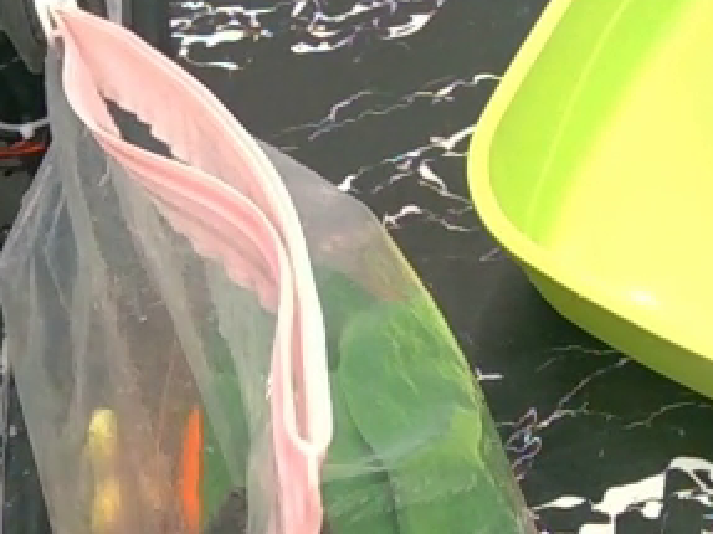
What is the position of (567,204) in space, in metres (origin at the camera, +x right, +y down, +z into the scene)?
(0.097, -0.028, 0.513)

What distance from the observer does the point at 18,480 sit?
0.50 m

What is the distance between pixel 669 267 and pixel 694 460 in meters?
0.09

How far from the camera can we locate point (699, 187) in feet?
1.68

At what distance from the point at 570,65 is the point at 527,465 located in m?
0.18

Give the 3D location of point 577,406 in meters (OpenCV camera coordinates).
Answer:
(0.094, 0.060, 0.465)

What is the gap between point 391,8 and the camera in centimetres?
62.4

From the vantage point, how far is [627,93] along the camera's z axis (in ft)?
1.75

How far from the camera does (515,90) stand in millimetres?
461

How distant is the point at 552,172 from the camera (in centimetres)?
50.6

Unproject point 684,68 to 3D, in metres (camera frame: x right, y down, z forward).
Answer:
(0.159, -0.095, 0.549)

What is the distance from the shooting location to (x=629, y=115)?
20.99 inches

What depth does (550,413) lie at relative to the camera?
18.32 inches

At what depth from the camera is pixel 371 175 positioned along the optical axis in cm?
55.9
